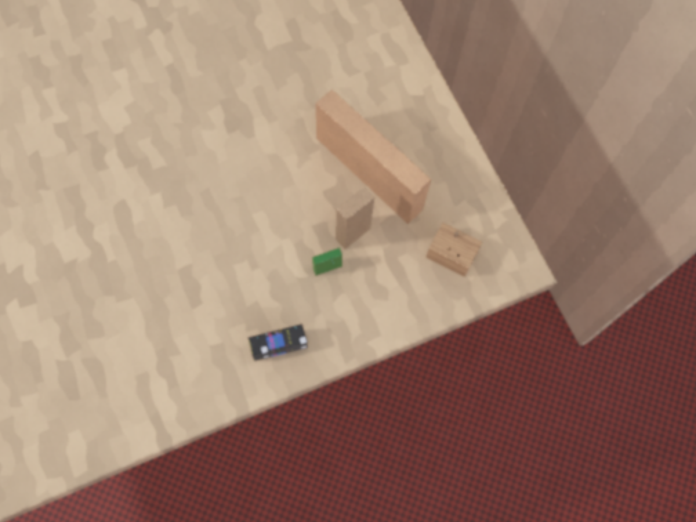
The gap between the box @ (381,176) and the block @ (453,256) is 3.9 cm.
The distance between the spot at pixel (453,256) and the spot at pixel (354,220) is 14.8 cm.
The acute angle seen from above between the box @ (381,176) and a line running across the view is 46°.
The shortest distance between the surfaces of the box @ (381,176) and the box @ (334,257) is 10.7 cm.
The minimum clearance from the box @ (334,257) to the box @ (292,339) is 7.8 cm.
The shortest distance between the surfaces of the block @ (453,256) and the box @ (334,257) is 11.7 cm.
